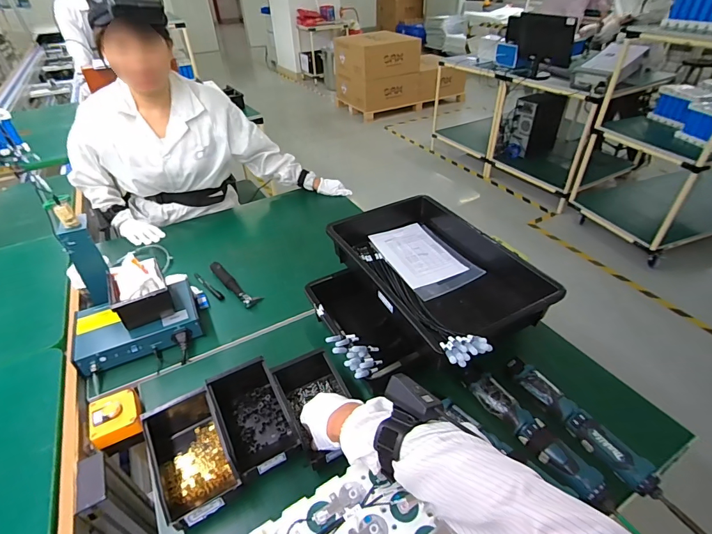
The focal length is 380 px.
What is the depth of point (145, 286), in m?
0.773
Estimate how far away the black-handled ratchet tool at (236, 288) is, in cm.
96.2
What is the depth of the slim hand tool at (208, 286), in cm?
96.4
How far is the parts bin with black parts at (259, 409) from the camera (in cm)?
65.4
